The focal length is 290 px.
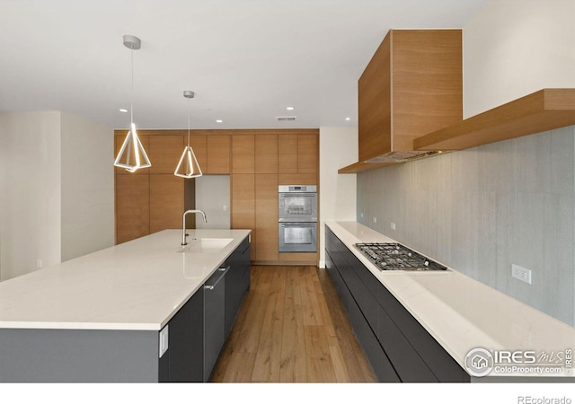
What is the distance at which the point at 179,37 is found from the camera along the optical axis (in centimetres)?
213

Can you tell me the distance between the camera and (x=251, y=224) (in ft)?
17.9

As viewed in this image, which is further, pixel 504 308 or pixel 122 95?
pixel 122 95

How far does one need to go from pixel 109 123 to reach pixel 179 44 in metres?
3.57

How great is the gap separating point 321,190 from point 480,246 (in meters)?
3.56

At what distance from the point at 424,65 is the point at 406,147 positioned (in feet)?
1.92

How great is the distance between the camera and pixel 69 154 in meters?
4.46

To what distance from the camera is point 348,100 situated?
360 cm

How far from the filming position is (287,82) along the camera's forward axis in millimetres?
3020

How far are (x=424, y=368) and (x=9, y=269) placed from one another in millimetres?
5843

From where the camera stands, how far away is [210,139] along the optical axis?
542 cm

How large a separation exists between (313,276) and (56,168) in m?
4.30

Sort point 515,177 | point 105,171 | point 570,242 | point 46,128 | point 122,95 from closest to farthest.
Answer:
1. point 570,242
2. point 515,177
3. point 122,95
4. point 46,128
5. point 105,171

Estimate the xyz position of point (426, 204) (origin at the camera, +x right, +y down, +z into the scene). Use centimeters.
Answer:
(126, 2, 260)

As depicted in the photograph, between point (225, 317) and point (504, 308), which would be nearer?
point (504, 308)

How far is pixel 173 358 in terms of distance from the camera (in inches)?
55.1

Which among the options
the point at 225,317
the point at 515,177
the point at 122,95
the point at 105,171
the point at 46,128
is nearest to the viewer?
the point at 515,177

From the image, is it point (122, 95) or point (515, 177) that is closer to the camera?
point (515, 177)

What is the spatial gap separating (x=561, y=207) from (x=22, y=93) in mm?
5067

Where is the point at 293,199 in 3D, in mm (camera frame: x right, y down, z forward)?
(110, -42, 5375)

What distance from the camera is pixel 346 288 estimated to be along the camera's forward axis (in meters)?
3.18

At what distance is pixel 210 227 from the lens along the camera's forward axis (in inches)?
236

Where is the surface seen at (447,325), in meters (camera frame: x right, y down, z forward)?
(0.69, 0.53, 1.23)
